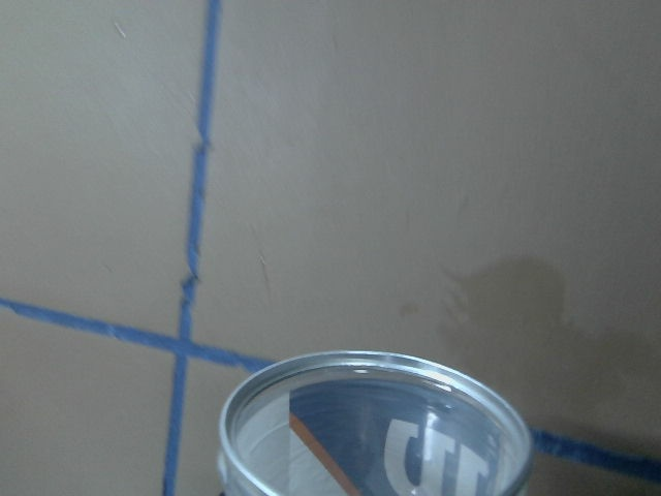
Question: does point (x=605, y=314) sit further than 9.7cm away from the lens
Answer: Yes

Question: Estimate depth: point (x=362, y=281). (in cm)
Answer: 22.7

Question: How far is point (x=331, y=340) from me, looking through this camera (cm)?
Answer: 23.5

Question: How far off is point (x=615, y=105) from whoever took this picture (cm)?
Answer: 18.5

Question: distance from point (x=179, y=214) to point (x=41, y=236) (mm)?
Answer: 105

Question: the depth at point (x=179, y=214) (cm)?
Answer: 26.1

